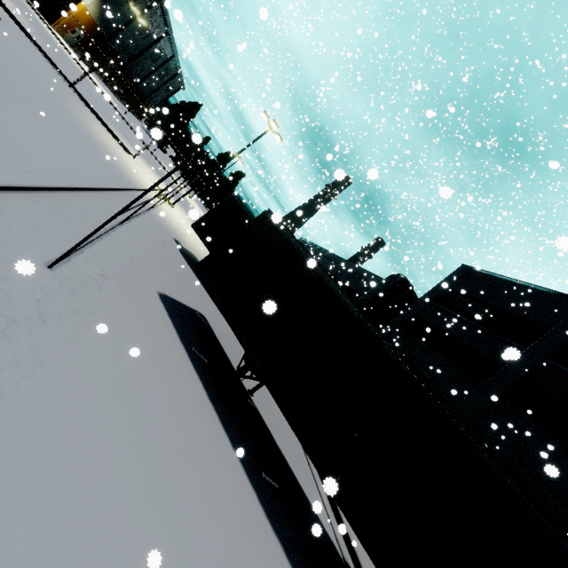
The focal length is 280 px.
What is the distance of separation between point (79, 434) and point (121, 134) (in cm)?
2693

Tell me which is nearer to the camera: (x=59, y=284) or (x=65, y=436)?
(x=65, y=436)

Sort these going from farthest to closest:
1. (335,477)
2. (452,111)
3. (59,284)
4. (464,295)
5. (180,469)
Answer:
(464,295), (452,111), (335,477), (59,284), (180,469)

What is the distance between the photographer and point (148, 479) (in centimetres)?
387

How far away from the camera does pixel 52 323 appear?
13.5ft

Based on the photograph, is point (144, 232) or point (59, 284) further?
point (144, 232)

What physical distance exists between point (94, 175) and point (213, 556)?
36.8ft

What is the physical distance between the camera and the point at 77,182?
807 cm

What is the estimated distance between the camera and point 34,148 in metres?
7.17

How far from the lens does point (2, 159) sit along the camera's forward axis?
18.3ft

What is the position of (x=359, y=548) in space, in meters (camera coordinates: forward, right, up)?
(7.96, 2.13, -7.40)

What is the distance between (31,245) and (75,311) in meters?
1.41

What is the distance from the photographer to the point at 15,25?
16844 mm

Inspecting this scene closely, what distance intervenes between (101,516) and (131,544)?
47cm

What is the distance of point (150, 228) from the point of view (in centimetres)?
1224

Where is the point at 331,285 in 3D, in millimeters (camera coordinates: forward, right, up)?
(7078, 1183, -33)

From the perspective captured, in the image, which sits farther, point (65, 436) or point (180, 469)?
point (180, 469)

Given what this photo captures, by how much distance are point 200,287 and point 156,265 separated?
3402mm

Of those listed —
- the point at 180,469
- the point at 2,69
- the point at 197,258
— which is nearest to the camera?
the point at 180,469

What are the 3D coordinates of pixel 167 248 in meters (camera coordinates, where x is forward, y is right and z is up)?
(12.93, -5.31, 1.64)

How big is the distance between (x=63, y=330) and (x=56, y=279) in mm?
1091

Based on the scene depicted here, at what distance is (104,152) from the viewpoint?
45.1 feet

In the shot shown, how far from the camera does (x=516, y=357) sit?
3363 millimetres
